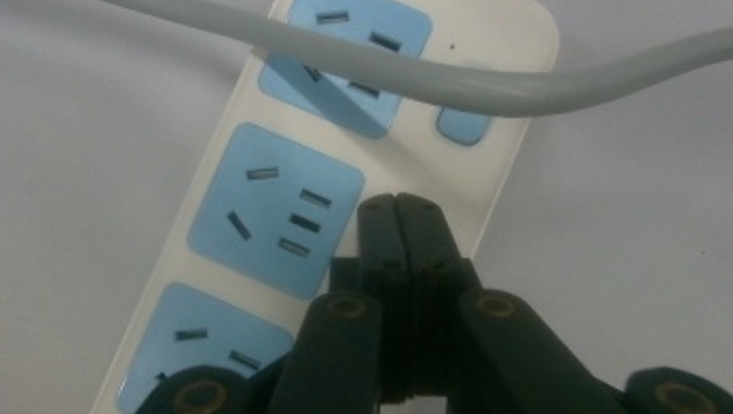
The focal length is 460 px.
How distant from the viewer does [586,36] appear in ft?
0.47

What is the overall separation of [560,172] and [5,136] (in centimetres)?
17.1

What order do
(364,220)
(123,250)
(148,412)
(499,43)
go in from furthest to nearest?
(123,250) → (499,43) → (364,220) → (148,412)

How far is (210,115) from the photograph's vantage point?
0.14 m

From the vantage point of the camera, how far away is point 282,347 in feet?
0.36

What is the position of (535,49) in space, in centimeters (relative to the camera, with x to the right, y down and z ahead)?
(4.2, -3.9, 11.4)

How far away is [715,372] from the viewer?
0.14 meters

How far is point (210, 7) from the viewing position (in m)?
0.11

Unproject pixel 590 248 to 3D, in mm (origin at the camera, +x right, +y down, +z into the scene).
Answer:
(68, 13, 142)

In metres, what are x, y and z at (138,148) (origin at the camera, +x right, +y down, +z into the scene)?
(-0.070, -0.018, 0.138)

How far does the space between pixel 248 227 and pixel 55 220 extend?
0.236 ft

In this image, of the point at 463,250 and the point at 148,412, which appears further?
the point at 463,250

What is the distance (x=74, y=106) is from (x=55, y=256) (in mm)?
46

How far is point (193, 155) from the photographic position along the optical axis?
13.9cm

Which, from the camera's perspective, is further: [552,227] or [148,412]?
[552,227]

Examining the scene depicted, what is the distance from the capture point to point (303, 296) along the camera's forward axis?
0.361ft

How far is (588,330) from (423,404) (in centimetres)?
5.5

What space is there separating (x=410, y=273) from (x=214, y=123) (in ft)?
0.30

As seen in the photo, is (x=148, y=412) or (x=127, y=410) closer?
(x=148, y=412)

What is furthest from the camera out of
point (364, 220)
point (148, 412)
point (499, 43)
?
point (499, 43)

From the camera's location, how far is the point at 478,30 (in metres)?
0.11

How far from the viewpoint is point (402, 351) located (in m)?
0.08

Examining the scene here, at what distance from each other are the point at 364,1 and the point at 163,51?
2.65 inches
